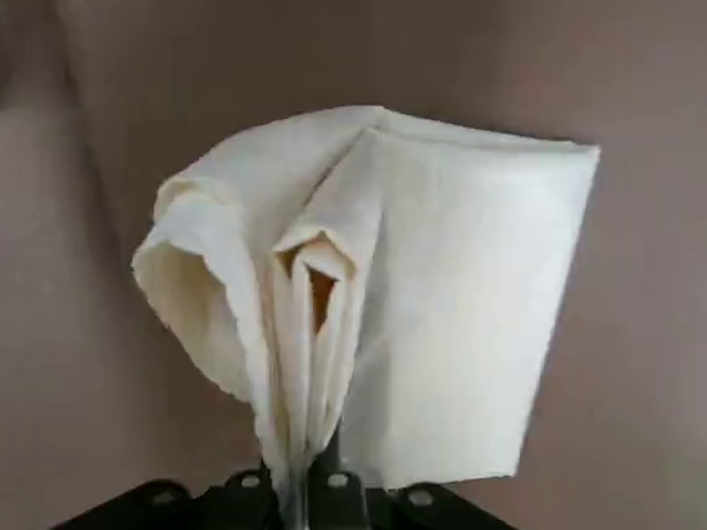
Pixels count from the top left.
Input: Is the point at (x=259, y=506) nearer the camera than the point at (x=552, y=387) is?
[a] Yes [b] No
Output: a
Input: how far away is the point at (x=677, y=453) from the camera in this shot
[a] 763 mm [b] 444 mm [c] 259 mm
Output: b
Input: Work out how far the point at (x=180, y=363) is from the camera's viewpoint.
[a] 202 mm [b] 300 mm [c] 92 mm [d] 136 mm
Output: b
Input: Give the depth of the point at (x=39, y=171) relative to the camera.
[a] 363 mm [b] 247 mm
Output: b
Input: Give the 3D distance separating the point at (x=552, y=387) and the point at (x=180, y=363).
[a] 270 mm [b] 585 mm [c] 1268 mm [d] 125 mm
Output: a
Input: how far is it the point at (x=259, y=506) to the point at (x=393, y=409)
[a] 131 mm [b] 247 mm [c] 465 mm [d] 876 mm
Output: b
